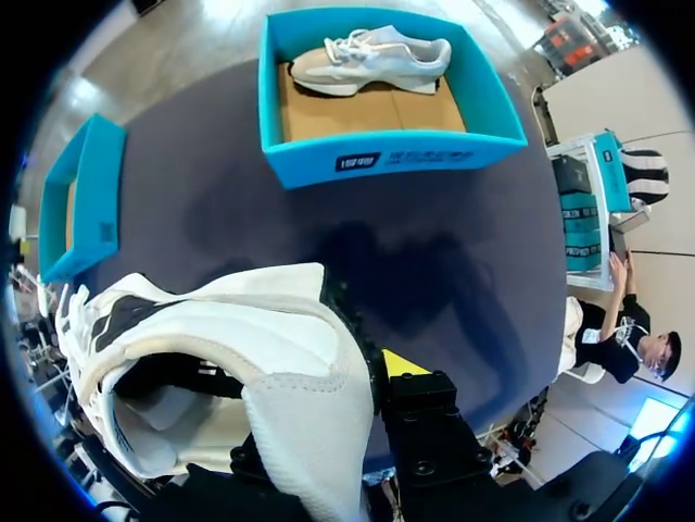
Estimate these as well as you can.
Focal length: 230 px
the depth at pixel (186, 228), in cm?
30.3

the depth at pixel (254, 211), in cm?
32.5

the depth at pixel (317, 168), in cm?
27.1

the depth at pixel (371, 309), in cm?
36.7

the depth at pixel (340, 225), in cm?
35.0

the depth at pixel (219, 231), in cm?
31.6

